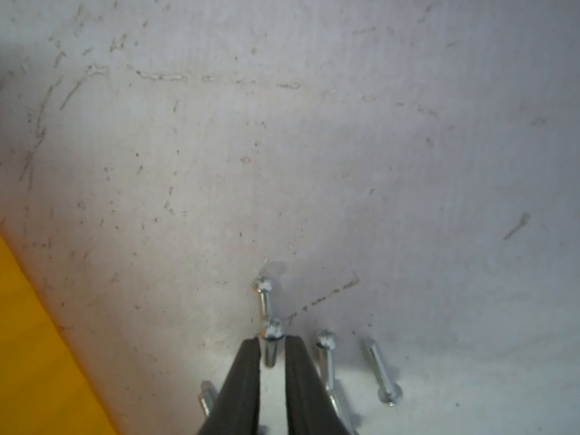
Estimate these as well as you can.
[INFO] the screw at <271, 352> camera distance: 10.6 centimetres
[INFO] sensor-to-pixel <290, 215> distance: 10.2 centimetres
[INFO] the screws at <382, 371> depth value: 10.9 centimetres
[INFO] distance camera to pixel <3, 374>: 7.8 centimetres
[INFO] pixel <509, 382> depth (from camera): 11.2 centimetres
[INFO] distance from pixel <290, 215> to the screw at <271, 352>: 5.6 centimetres
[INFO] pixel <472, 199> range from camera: 10.2 centimetres
